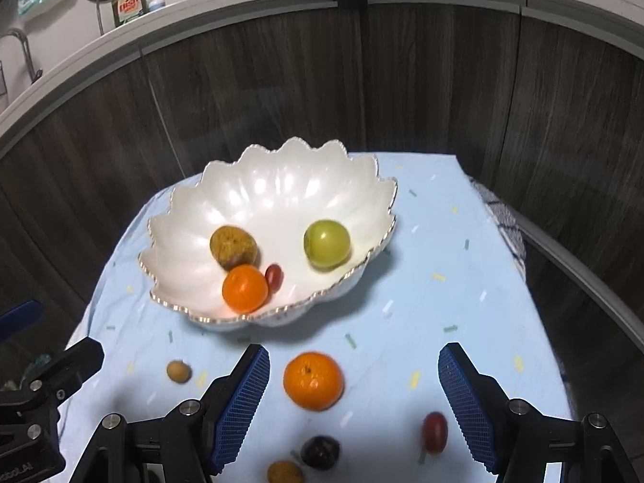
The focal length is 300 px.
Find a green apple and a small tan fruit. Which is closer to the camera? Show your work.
Green apple: at (326, 242), depth ≈ 27.5 cm
Small tan fruit: at (178, 371), depth ≈ 22.4 cm
Compare the depths: 22.4 < 27.5
Answer: small tan fruit
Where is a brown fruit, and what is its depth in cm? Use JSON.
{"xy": [233, 244], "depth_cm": 28.5}
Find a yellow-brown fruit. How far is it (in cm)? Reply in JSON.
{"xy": [286, 477], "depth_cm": 16.1}
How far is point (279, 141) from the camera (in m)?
0.593
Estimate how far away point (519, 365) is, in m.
0.216
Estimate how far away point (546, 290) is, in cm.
42.1
